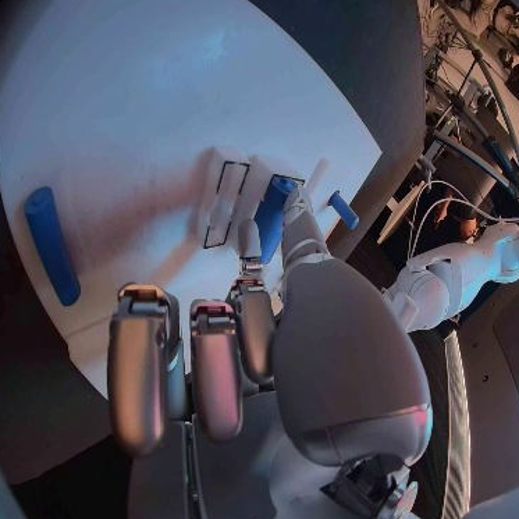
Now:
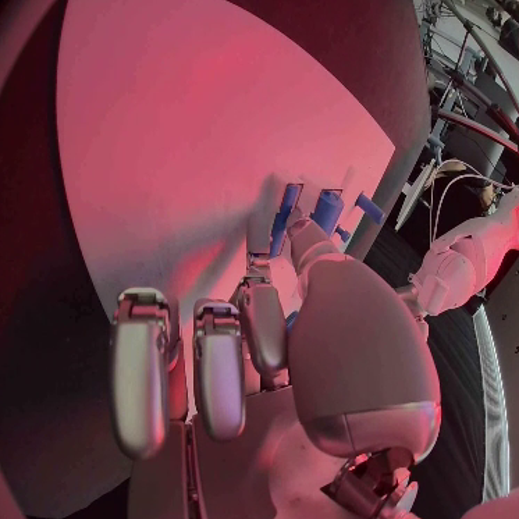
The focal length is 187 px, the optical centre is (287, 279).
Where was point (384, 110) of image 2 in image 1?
[371, 109]
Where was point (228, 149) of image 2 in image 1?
[159, 112]
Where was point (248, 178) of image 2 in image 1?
[184, 148]
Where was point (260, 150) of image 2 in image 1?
[201, 118]
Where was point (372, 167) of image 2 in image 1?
[351, 168]
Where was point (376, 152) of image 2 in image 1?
[359, 154]
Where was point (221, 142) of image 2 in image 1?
[151, 103]
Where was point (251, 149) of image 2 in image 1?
[188, 115]
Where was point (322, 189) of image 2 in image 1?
[274, 175]
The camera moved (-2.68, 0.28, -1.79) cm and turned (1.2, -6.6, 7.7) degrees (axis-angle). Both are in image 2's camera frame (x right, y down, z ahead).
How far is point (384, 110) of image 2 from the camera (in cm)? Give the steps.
Same point in image 1: (371, 109)
Lens distortion: too large to triangulate
Depth ≈ 17.6 cm
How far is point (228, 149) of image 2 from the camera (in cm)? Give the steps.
Same point in image 1: (159, 112)
Lens distortion: too large to triangulate
Depth ≈ 8.4 cm
